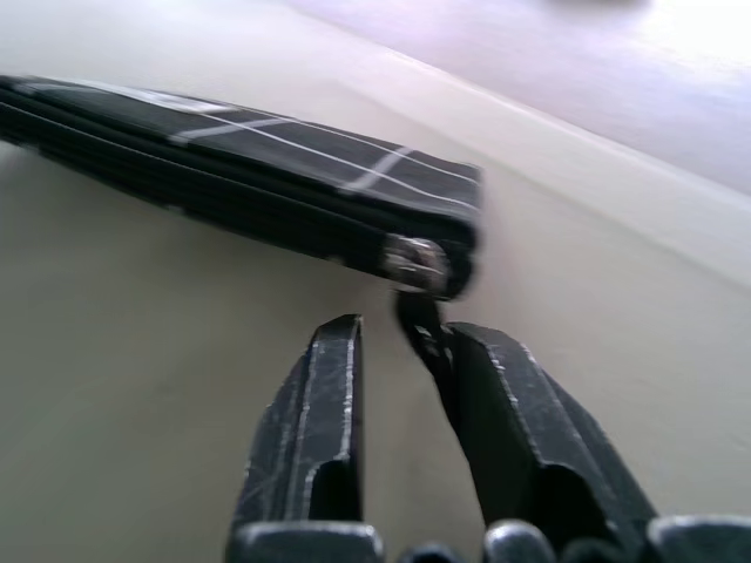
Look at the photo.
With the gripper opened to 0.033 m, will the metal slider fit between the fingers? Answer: yes
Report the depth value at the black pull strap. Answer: 0.095 m
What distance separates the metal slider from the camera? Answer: 0.090 m
